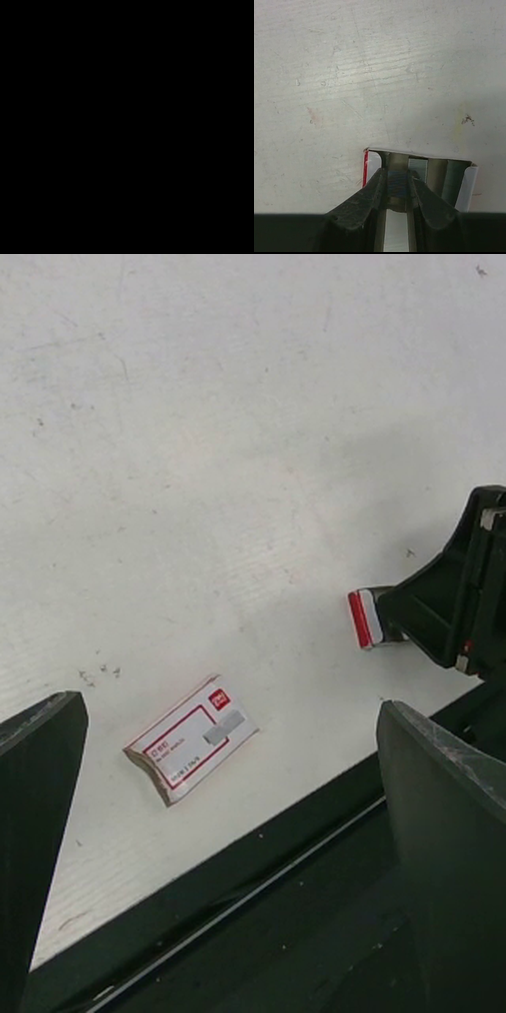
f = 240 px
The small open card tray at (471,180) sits five centimetres from the gripper's fingertips.
